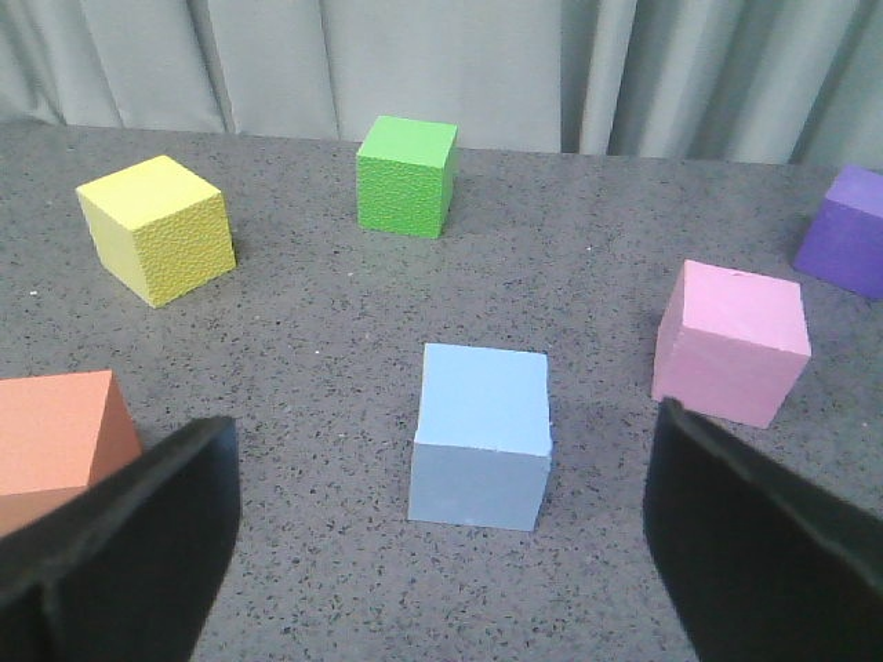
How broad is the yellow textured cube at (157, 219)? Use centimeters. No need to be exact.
9 centimeters wide.

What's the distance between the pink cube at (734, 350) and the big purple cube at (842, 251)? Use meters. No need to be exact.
They're about 0.18 meters apart.

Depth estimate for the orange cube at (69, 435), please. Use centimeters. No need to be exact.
Close to 27 centimeters.

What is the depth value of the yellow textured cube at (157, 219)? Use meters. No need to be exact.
That's 0.39 meters.

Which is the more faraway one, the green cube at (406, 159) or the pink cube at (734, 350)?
It's the green cube.

